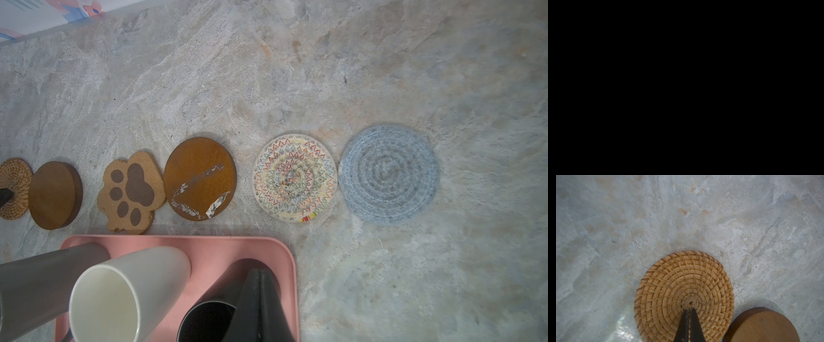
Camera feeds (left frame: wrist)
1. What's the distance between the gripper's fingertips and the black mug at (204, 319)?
0.157m
